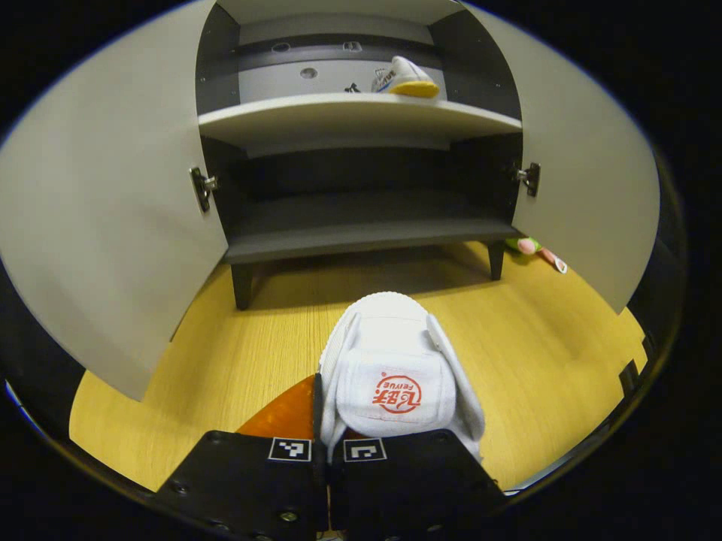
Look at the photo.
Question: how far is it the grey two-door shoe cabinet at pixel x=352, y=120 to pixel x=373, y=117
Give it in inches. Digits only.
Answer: 1.3

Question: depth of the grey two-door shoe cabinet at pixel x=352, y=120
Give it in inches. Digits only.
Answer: 11.1

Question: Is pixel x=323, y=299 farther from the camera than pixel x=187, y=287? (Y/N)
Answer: Y.

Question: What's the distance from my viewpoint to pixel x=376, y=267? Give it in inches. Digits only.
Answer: 17.4

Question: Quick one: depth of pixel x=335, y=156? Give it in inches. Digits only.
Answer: 17.7

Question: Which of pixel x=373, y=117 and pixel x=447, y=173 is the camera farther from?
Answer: pixel x=447, y=173

